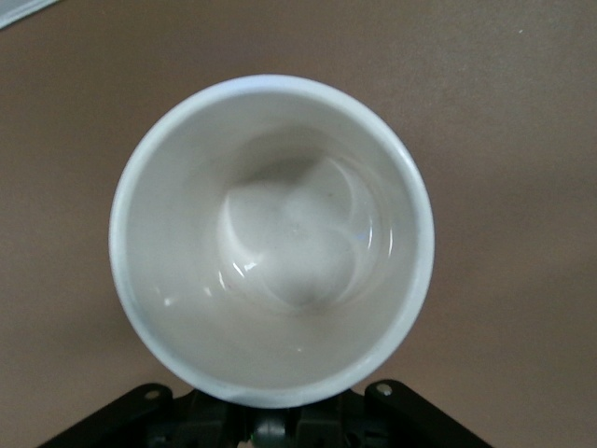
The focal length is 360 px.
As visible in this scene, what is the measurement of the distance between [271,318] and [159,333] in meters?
0.069

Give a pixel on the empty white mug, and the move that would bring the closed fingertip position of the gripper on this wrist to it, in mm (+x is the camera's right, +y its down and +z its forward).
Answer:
(270, 239), offset (-4, -53, 22)

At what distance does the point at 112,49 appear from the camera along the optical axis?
193mm

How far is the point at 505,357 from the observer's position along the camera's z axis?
18.6 centimetres

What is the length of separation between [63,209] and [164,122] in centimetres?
13.3

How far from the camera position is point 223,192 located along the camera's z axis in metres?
0.173

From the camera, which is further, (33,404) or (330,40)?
(33,404)

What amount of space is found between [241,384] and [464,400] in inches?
5.59

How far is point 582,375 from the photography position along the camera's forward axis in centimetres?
18.3

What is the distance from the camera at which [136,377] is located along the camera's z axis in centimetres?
20.1

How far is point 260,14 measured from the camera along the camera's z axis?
0.607 feet

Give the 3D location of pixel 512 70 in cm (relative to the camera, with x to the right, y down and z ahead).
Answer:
(10.5, -7.7, 17.7)

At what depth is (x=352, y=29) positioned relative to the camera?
7.17 inches

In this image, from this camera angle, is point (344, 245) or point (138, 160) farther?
point (344, 245)

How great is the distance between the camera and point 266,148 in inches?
6.54

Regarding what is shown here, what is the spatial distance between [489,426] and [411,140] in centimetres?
15.6

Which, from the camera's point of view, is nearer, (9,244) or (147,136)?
(147,136)

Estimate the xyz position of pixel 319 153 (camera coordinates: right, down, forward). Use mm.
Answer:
(9, -34, 171)
